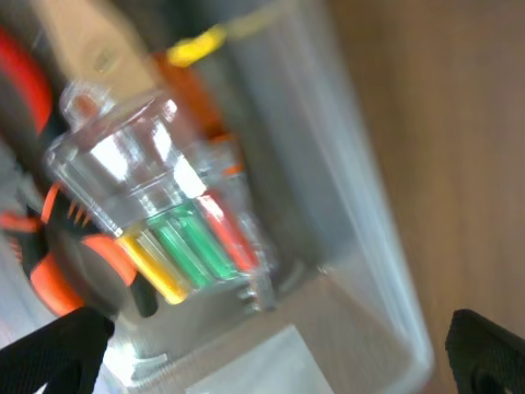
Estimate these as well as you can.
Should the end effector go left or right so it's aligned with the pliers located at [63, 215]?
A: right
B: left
B
